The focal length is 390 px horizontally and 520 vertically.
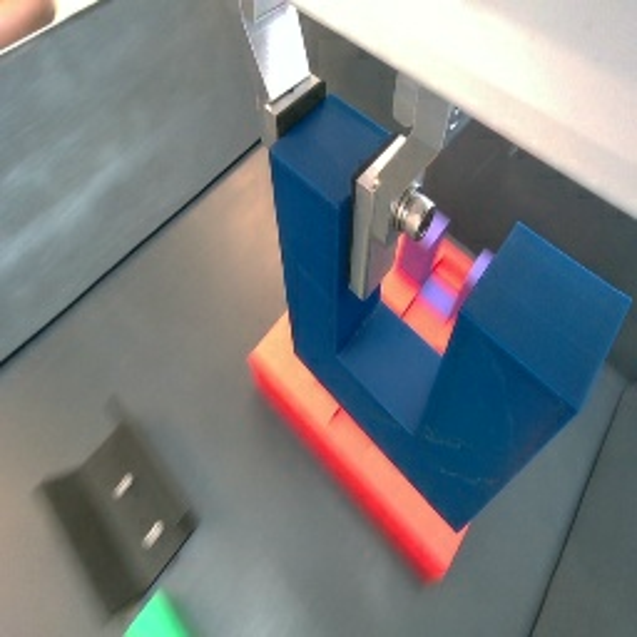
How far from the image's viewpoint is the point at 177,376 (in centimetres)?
44.2

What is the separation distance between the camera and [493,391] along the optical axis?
0.10m

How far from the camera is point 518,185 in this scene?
44.6 cm

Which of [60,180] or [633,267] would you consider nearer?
[633,267]

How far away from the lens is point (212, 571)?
0.36m

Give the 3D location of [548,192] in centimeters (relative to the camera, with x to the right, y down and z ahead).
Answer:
(26.2, -10.4, 42.5)

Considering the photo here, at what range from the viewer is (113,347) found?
0.46m

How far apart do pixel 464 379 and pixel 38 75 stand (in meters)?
0.55

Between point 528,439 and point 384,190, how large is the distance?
0.06m

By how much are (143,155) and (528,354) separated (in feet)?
1.75

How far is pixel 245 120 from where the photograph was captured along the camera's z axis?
0.59 meters

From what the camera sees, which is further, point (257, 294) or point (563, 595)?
point (257, 294)

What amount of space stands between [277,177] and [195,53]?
20.09 inches

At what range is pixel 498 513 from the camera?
386mm

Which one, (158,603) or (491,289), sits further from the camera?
(158,603)

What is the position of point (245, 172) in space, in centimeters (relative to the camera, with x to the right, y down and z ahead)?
(-9.8, -16.2, 57.5)

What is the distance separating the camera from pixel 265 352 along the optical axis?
0.40 metres
